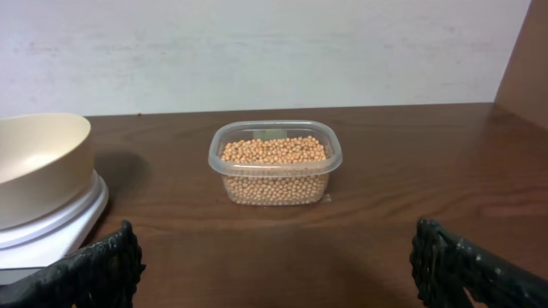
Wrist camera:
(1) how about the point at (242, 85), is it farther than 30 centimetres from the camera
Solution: Yes.
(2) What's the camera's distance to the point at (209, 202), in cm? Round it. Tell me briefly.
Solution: The point at (209, 202) lies at roughly 36 centimetres from the camera.
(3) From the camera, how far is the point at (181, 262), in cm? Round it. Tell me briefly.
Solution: Along the camera's viewing axis, the point at (181, 262) is 28 centimetres out.
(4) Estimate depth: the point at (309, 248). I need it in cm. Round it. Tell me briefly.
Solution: The point at (309, 248) lies at roughly 29 centimetres from the camera.
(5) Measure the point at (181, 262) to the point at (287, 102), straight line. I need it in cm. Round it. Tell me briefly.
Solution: The straight-line distance between the point at (181, 262) and the point at (287, 102) is 42 centimetres.
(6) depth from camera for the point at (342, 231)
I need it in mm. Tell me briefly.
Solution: The point at (342, 231) appears at a camera distance of 312 millimetres.
